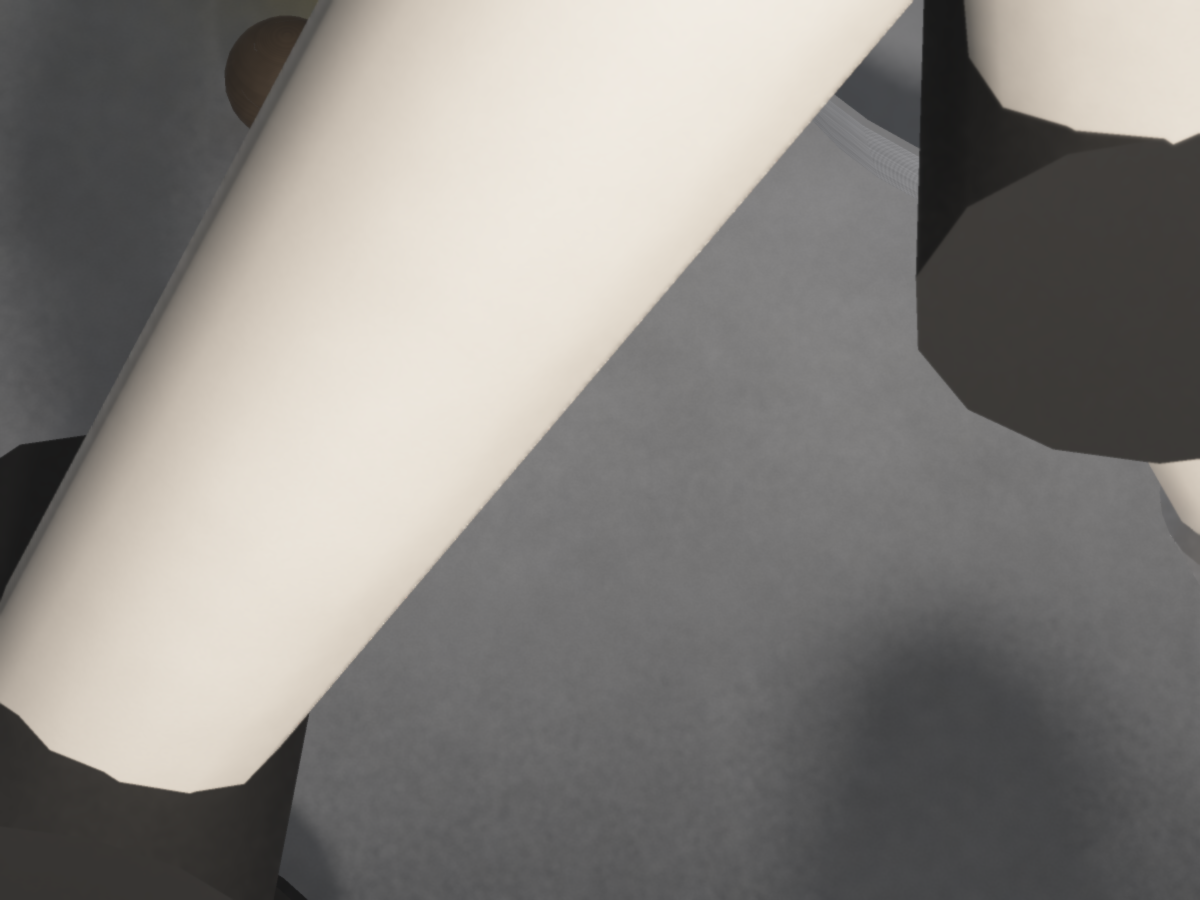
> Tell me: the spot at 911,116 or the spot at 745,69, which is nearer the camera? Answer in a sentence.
Looking at the spot at 911,116 and the spot at 745,69, the camera sits closer to the spot at 745,69.
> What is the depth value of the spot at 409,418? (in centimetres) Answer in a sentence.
Looking through the camera, the spot at 409,418 is about 28.4 centimetres away.
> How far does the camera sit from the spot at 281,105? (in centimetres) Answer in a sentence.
The camera is separated from the spot at 281,105 by 27.2 centimetres.
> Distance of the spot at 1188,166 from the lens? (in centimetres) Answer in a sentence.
The spot at 1188,166 has a depth from the camera of 28.8 centimetres.
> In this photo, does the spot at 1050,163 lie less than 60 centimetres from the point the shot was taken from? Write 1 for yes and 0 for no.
1
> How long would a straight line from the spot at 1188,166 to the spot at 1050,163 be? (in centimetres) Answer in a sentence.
As the crow flies, the spot at 1188,166 to the spot at 1050,163 is 1.7 centimetres.
